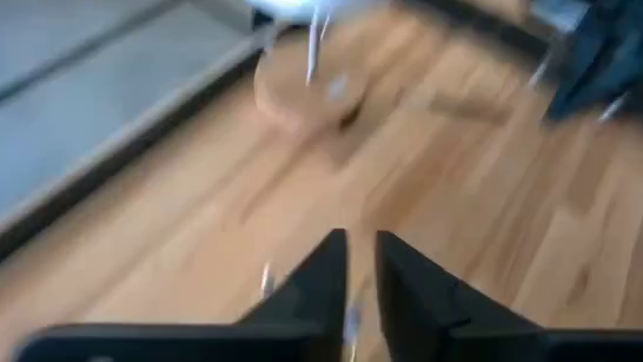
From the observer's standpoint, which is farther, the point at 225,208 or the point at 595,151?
the point at 595,151

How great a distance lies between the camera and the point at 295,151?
449 mm

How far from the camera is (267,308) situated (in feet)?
0.205

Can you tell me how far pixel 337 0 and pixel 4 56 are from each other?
2038mm

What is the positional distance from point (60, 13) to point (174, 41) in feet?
1.952

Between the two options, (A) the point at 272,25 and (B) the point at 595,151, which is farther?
(A) the point at 272,25

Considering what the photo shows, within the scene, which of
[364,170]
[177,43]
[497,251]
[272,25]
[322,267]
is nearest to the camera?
[322,267]

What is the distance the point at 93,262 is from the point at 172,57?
5.354ft

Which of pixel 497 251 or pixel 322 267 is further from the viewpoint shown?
pixel 497 251

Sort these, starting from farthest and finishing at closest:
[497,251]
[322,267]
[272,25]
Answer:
[272,25] > [497,251] > [322,267]

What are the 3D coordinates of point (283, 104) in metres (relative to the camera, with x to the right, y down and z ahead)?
(-0.044, -0.089, 0.445)

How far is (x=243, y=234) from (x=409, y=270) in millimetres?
329

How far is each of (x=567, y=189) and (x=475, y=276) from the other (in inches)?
6.72

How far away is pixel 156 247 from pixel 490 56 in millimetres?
516

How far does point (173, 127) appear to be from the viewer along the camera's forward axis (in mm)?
457

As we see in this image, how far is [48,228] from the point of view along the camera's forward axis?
381 mm

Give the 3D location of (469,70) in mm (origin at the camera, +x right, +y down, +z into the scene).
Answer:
(212, -159, 541)

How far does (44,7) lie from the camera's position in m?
1.900

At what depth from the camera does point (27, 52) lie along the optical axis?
174.1cm

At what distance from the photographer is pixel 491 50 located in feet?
1.858

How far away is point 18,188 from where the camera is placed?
4.600 feet

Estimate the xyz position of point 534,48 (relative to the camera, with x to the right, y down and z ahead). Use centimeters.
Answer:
(31.8, -19.8, 55.9)

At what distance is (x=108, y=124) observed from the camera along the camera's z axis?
5.153 ft
